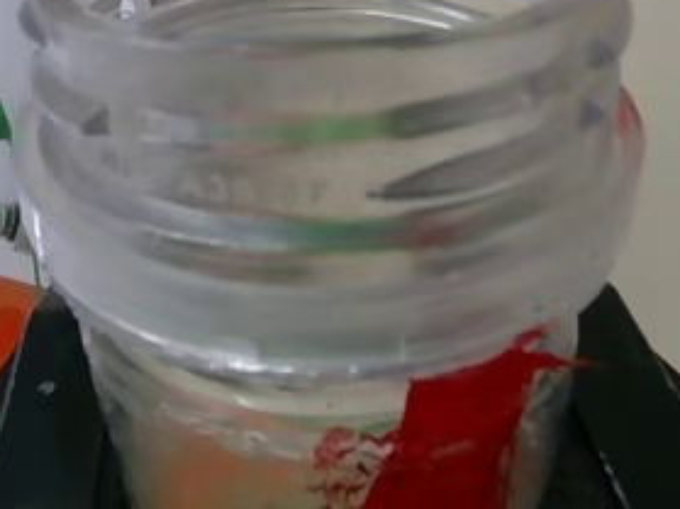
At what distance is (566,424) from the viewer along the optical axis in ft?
0.231

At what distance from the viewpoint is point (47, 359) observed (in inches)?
2.74

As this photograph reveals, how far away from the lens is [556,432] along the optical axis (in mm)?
69

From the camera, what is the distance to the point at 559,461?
0.072 meters

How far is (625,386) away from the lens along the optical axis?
0.072 m

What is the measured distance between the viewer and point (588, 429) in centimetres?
6.8

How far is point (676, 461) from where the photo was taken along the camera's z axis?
0.220 ft

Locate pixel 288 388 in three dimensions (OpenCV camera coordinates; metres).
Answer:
(-0.003, 0.008, 0.058)

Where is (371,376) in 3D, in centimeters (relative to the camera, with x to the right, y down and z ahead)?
(0.2, 0.7, 5.8)

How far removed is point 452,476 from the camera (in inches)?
2.45

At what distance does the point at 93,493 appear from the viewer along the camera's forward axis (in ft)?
0.201

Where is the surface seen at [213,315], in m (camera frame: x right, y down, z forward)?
(-0.008, 0.004, 0.057)
